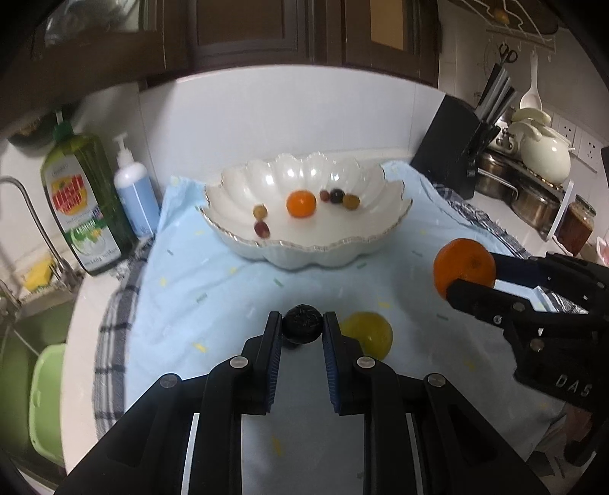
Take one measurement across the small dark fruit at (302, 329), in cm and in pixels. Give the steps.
Real span ≈ 2.1 cm
Opposite edges: (302, 304), (302, 344)
Span in pixels = 344 - 304 = 40 px
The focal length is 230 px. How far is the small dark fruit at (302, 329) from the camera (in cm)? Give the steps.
Depth = focal length × real span / span in pixels = 230 × 2.1 / 40 = 12.1 cm
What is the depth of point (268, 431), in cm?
14.5
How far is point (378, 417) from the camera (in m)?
0.052
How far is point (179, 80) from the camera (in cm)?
25.3
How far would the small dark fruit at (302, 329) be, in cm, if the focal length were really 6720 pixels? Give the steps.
Depth = focal length × real span / span in pixels = 6720 × 2.1 / 40 = 352.8 cm
